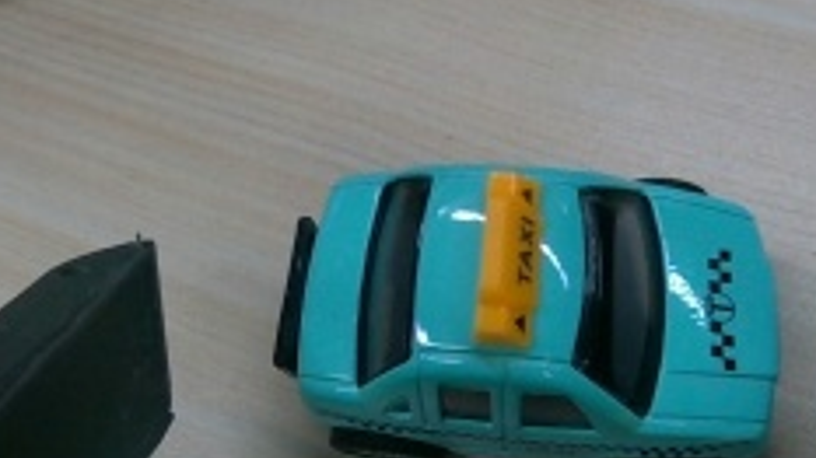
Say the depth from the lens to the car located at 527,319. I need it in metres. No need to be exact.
0.08
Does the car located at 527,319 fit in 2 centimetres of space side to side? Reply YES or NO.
NO
